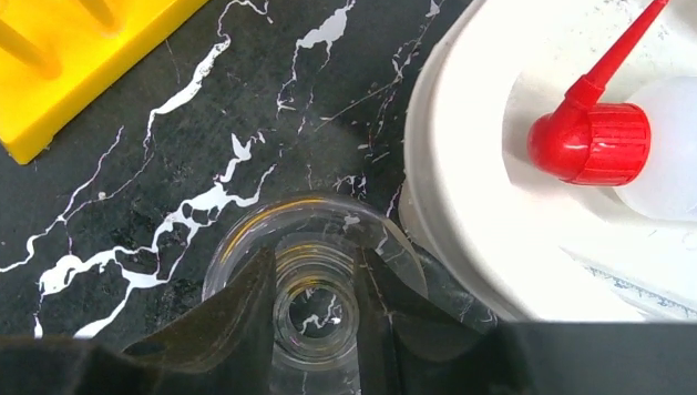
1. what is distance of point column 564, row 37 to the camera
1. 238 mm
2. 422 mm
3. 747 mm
1
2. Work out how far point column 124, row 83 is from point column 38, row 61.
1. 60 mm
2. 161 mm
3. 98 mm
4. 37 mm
4
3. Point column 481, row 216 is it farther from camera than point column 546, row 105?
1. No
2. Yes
1
